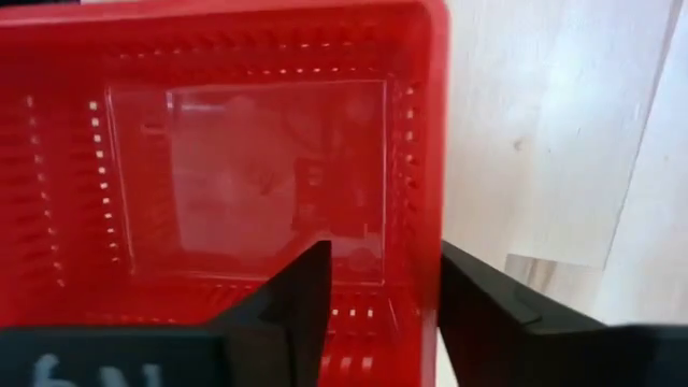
Calculate the gripper-frame translation, excluding approach, that aligns the gripper with the red basket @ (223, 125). (in centimetres)
Left 7.2 centimetres; up 2.7 centimetres.
With 3.9 centimetres more along my pointing direction, would I still be short of the red basket? (Y/N)
Y.
